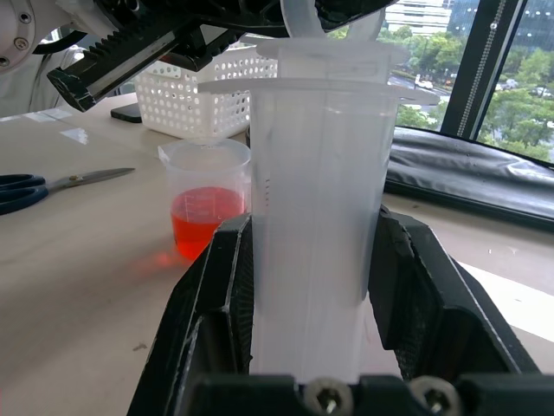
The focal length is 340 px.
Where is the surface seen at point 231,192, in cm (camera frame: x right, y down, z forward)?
(-3.4, -1.1, 27.4)

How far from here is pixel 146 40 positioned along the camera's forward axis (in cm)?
12.0

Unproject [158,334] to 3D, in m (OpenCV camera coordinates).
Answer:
(-0.021, 0.023, 0.061)

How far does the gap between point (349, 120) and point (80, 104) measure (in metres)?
0.09

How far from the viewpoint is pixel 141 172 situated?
1.373ft

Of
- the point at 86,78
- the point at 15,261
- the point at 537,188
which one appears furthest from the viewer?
the point at 537,188

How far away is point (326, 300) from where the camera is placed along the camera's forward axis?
0.09m

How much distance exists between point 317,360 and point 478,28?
0.84 metres

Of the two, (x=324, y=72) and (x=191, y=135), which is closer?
(x=324, y=72)

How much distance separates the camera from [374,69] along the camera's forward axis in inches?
3.07

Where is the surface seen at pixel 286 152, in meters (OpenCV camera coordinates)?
(0.003, -0.013, 0.081)

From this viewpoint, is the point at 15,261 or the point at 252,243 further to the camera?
the point at 15,261

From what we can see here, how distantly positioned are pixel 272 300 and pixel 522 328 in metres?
0.23

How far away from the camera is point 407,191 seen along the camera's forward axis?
1.292ft

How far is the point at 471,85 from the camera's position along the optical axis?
0.73 m

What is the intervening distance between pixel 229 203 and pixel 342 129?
205 mm

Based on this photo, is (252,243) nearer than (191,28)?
Yes

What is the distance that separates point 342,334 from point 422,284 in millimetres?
38

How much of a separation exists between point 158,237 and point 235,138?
25.5 cm

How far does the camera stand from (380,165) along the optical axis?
0.08 meters

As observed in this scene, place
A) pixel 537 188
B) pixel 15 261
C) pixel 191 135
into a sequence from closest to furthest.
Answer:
pixel 15 261
pixel 537 188
pixel 191 135

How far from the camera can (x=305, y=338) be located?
3.74 inches

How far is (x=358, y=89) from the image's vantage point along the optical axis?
75mm
